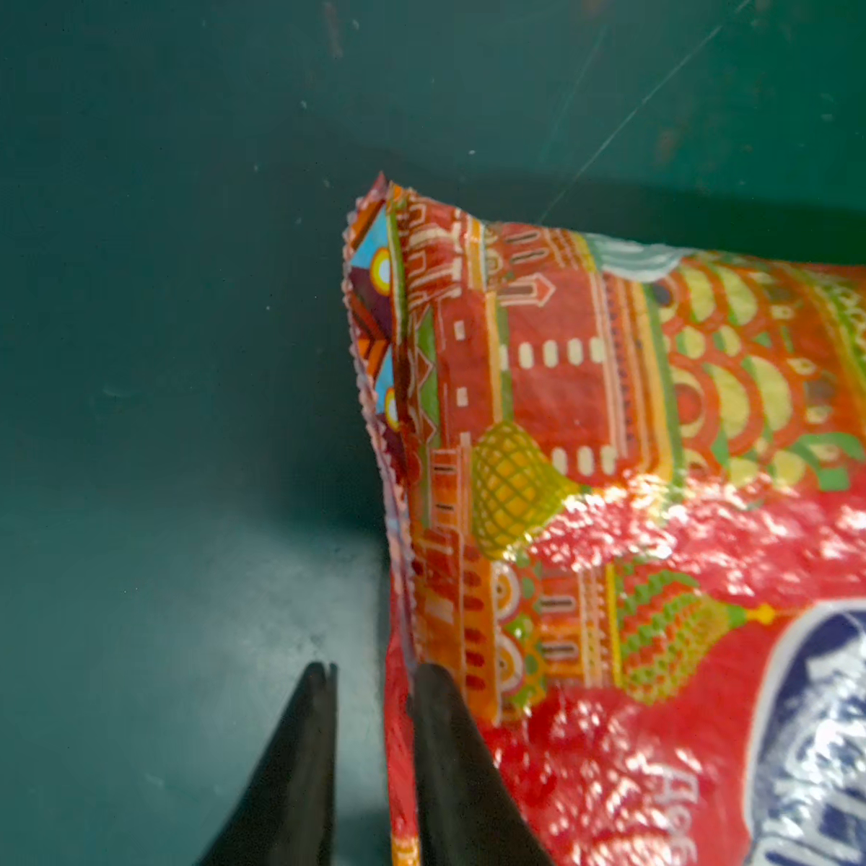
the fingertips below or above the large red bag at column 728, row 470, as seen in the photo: Below
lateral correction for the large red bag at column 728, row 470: Right
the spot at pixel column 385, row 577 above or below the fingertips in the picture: Above
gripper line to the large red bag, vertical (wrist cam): Up by 43 millimetres
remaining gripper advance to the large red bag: 9 millimetres
